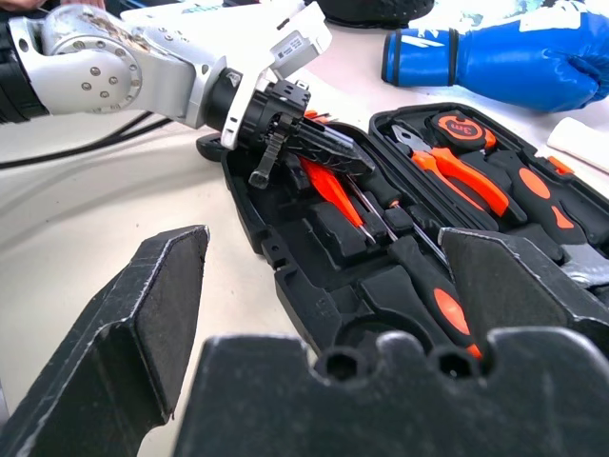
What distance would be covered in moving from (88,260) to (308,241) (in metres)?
0.141

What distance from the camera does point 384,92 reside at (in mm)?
416

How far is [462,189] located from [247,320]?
191 mm

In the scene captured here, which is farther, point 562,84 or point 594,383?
point 562,84

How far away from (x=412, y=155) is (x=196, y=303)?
26.7 centimetres

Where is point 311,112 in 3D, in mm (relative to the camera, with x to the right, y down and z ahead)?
(10, -102, 333)

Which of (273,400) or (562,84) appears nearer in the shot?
(273,400)

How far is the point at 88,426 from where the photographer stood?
2.14 inches

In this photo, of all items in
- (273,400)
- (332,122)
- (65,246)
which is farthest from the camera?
(332,122)

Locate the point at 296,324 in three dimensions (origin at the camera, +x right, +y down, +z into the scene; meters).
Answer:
(-0.002, 0.054, 0.211)

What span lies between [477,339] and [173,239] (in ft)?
0.234

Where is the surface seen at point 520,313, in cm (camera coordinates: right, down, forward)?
(4.1, 1.6, 6.9)

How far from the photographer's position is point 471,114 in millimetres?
380

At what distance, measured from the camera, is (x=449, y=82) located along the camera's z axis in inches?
16.57

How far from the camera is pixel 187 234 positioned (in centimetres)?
8.9

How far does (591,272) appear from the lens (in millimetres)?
240

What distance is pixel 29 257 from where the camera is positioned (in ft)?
0.770

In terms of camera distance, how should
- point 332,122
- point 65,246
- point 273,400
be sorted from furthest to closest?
point 332,122 > point 65,246 > point 273,400

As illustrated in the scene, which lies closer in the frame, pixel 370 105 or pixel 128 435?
pixel 128 435

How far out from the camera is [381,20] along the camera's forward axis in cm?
53.8

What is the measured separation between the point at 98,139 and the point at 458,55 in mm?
369

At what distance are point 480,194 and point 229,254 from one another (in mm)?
196

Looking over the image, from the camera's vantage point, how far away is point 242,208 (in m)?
0.250
